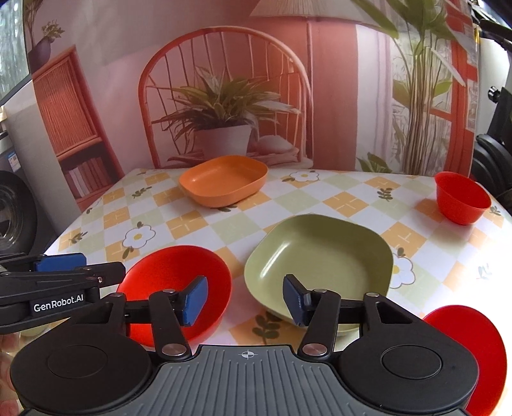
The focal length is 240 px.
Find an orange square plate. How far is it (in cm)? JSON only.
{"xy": [224, 179], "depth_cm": 46.3}
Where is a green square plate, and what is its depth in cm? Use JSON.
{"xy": [320, 262], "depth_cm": 26.9}
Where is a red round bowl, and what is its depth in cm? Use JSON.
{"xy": [173, 282], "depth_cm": 25.1}
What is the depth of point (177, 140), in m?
0.589
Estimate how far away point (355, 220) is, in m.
0.325
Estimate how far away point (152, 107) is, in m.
0.514
